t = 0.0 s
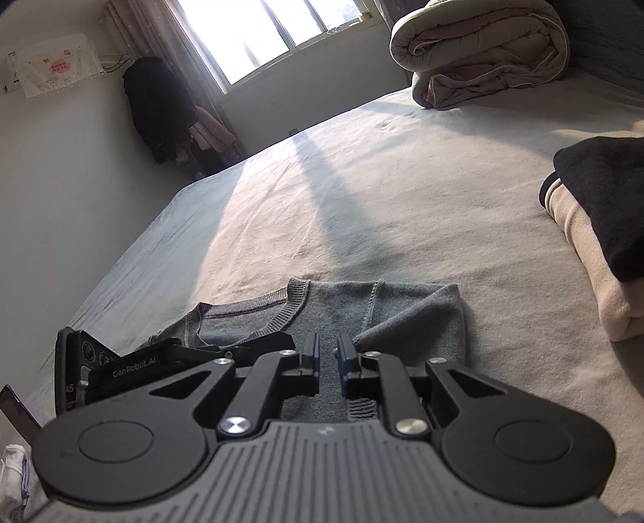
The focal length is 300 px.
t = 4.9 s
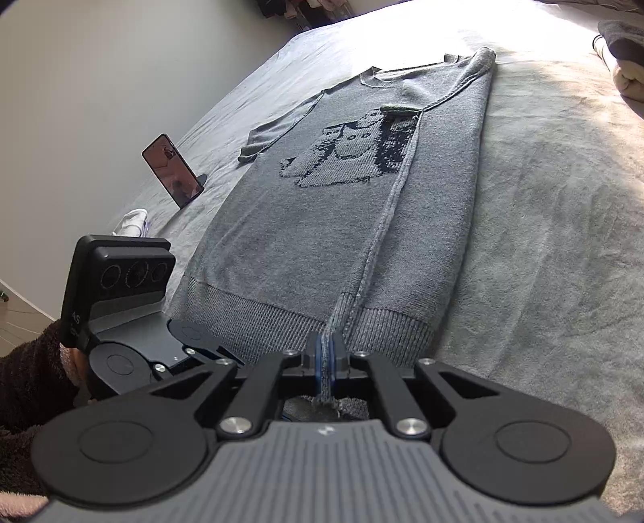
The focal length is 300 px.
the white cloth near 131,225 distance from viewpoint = 22.9 inches.
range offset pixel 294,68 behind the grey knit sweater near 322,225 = 23.4 inches.
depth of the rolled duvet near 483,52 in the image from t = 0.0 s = 20.4 inches.
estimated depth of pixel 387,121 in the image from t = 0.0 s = 28.8 inches.
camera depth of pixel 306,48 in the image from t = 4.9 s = 44.8 inches.
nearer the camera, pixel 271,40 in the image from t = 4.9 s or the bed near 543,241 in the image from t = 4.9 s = The bed near 543,241 in the image from t = 4.9 s.
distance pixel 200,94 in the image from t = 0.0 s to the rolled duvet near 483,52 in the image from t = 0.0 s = 88.8 inches.
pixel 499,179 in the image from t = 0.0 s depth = 12.0 inches.
